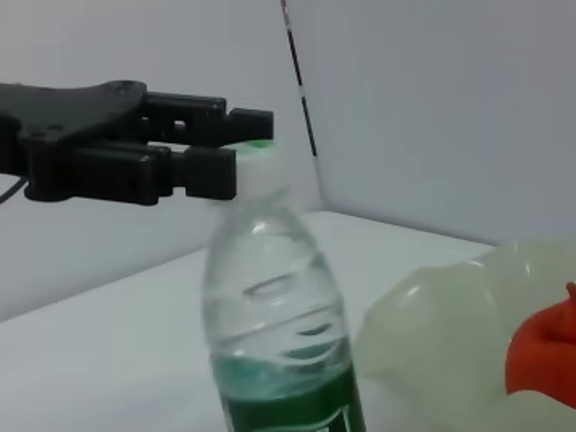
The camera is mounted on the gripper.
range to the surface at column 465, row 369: 21 in
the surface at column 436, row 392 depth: 20 in
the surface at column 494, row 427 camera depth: 17 in
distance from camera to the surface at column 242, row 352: 16 in
